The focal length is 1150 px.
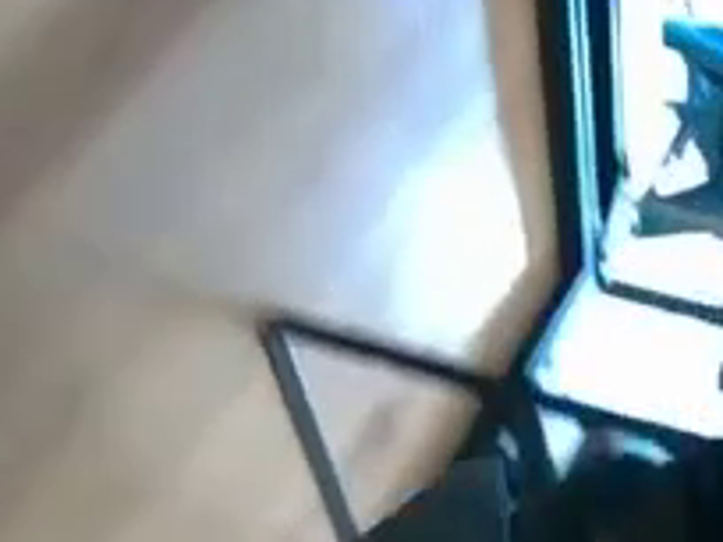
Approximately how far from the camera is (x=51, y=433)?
380 millimetres

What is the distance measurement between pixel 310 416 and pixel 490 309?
18.4 centimetres

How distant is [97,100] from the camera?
0.36 m

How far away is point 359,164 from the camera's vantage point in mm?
499

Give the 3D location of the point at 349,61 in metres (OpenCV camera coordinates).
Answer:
(-0.002, -0.083, 0.475)

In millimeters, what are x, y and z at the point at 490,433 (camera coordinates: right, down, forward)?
(76, 94, 658)

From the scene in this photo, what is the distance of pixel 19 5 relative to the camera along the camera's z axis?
330mm

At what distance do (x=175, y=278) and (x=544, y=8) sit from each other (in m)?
0.30

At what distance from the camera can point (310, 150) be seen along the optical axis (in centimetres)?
46.5

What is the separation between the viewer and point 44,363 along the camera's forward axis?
0.37 m

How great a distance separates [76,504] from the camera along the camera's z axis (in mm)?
398

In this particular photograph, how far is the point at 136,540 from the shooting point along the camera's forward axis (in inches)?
16.92

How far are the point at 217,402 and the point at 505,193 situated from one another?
0.830 ft

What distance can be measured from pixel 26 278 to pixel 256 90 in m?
0.11

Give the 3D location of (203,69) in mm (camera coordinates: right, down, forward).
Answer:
(-49, -66, 400)

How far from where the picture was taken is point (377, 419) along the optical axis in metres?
0.57
